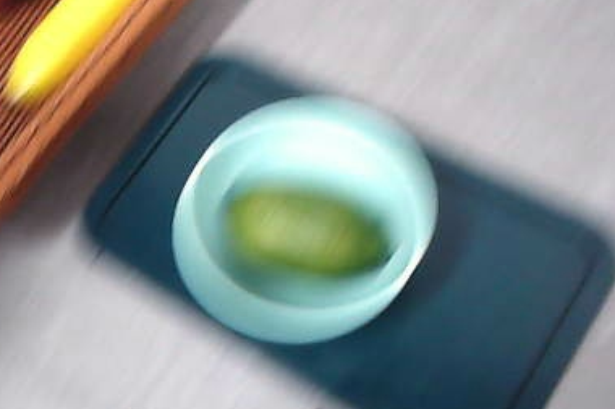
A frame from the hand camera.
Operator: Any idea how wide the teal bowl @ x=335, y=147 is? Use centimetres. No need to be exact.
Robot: 12 centimetres.
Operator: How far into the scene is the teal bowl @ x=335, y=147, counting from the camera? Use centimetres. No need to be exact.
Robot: 38 centimetres.
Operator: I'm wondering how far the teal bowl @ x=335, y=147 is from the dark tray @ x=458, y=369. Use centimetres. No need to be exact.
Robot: 13 centimetres.
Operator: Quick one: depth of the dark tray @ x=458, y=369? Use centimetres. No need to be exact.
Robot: 37 centimetres.
